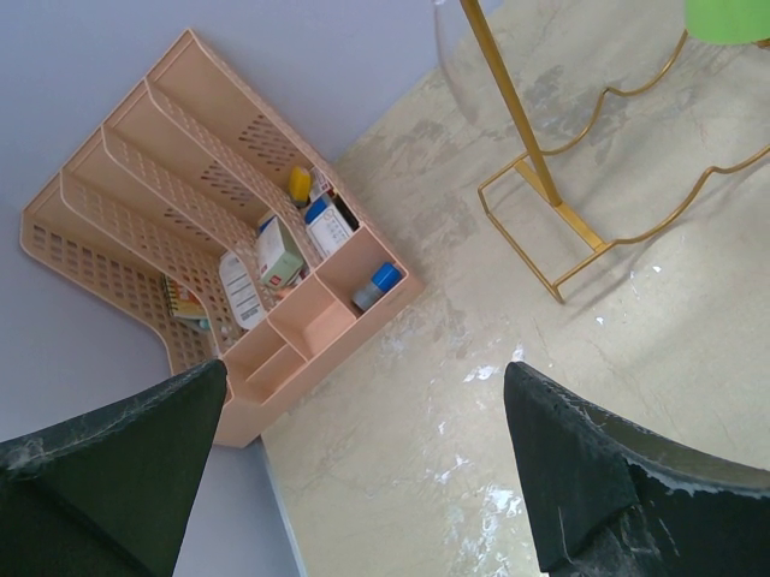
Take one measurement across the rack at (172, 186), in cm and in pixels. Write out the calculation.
True size ≈ 40.7 cm
Edge pixels: (98, 128), (335, 366)
Apparent size = √((335 - 98)² + (366 - 128)²) = 336 px
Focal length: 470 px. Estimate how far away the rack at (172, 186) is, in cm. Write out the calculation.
Depth = focal length · true size / apparent size = 470 · 40.7 / 336 = 56.9 cm
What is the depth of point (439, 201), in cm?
61.1
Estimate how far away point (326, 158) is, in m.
0.76
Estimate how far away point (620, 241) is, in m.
0.43
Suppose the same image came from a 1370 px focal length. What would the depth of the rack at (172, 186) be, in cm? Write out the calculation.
Depth = focal length · true size / apparent size = 1370 · 40.7 / 336 = 165.9 cm
